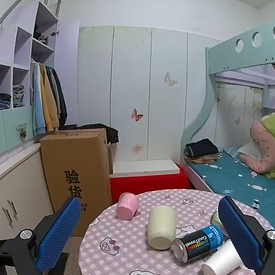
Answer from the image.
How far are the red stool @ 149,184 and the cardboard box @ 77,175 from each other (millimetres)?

About 701 mm.

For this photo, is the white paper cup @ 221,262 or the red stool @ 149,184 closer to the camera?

The white paper cup.

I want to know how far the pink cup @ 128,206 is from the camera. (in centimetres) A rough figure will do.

About 50 cm.

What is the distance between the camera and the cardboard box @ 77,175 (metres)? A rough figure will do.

About 1.15 m.

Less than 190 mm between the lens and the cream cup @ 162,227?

No.

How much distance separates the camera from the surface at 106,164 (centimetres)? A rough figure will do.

About 135 cm.

